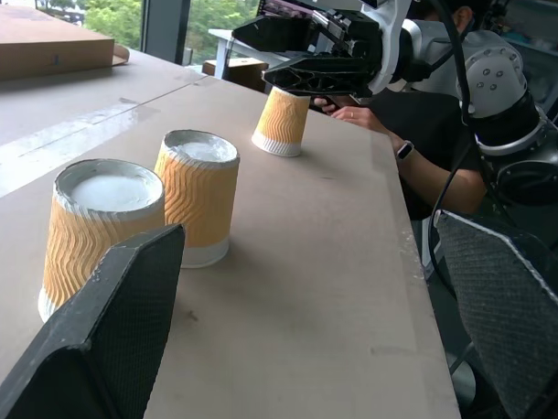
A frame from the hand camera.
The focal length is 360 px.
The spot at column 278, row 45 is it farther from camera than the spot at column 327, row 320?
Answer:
Yes
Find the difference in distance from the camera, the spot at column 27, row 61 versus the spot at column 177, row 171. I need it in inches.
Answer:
8.5 inches
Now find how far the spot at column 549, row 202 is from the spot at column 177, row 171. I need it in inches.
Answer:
14.5 inches
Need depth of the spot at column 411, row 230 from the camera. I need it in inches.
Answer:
15.6 inches
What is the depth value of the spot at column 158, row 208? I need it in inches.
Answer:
7.7 inches
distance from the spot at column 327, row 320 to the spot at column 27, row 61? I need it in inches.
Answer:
19.2 inches
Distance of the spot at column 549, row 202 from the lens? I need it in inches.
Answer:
14.5 inches
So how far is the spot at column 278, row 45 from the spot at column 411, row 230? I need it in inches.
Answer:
9.3 inches
